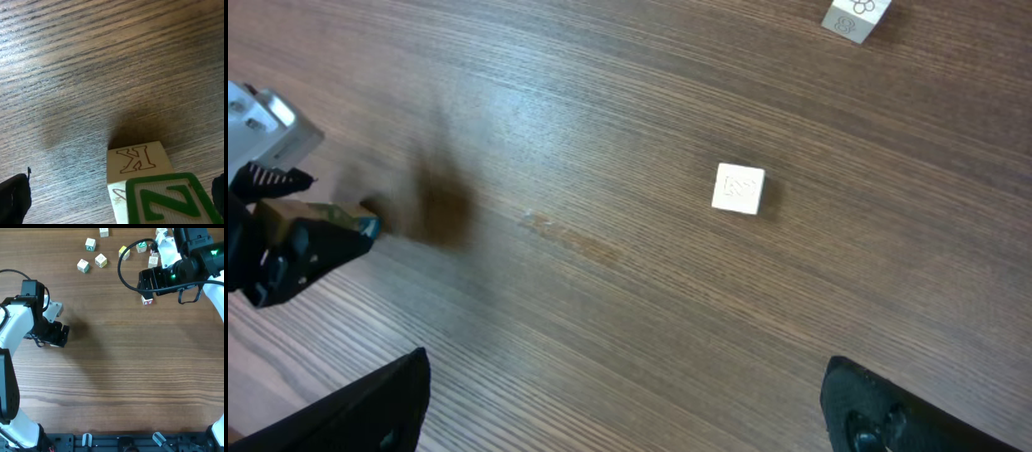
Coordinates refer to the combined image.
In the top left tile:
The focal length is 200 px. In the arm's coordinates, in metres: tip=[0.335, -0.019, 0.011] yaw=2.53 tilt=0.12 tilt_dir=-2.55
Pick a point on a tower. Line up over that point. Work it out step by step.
Tower: at (140, 171)
Going straight down, the gripper lands at: (123, 184)
Offset right in the image ≈ 0.008 m
Offset up in the image ≈ 0.008 m
Image right, in the arm's axes = (cos(yaw), sin(yaw)) = (cos(2.53), sin(2.53)) = (-0.819, 0.574)
Image up, in the arm's axes = (-sin(yaw), cos(yaw)) = (-0.574, -0.819)
Move = offset right * image right + offset up * image up = 0.008 * (-0.819, 0.574) + 0.008 * (-0.574, -0.819) = (-0.011, -0.002) m
Goal = tip + move = (0.335, -0.019) + (-0.011, -0.002) = (0.324, -0.021) m
Distance to move = sqrt((-0.011)^2 + (-0.002)^2) = 0.011 m
Already lined up (within 0.02 m)? 0.011 < 0.02, so yes
